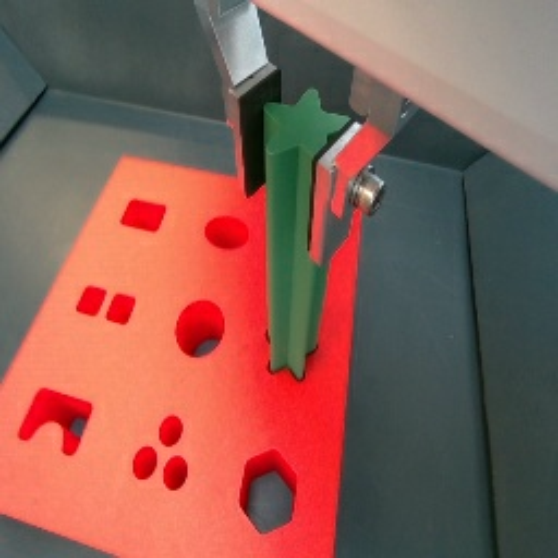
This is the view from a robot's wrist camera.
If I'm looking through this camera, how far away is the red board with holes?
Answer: around 223 mm
